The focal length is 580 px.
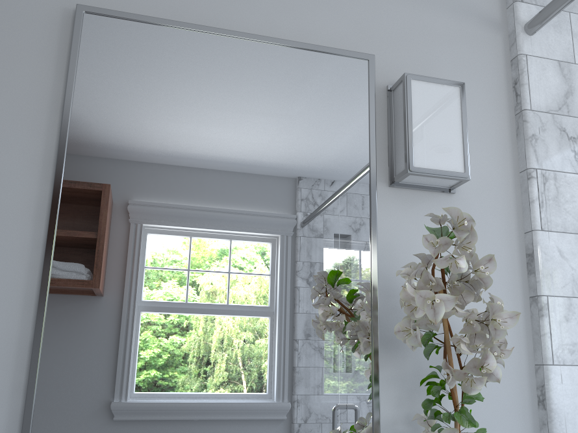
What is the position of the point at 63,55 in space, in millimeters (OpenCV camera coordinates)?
(-484, -347, 1260)

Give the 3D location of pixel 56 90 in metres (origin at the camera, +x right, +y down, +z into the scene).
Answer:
(-0.49, -0.27, 1.24)

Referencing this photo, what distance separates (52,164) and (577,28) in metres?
5.22

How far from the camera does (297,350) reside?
1.20 meters

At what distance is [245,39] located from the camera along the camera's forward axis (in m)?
1.35

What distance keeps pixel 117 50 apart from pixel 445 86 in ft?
2.49

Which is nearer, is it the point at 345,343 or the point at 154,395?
the point at 154,395

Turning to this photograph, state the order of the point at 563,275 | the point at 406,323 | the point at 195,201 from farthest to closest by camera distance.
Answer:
the point at 563,275 → the point at 195,201 → the point at 406,323

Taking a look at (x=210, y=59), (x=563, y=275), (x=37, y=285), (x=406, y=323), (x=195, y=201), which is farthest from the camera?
(x=563, y=275)

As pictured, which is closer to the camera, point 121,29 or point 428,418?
point 428,418

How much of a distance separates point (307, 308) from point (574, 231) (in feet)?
13.0

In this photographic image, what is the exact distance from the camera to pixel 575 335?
4.11 m

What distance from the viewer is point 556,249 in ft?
14.9

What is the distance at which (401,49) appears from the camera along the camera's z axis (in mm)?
1487

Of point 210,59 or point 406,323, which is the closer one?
point 406,323

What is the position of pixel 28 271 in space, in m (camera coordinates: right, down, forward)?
(-0.51, 0.11, 1.13)

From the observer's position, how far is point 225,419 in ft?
3.71

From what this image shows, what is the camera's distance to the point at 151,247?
1.18m

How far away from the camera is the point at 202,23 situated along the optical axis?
136cm

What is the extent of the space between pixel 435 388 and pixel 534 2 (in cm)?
112

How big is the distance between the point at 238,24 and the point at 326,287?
66 centimetres

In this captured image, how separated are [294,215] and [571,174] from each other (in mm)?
4181

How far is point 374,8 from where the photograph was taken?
1.50m
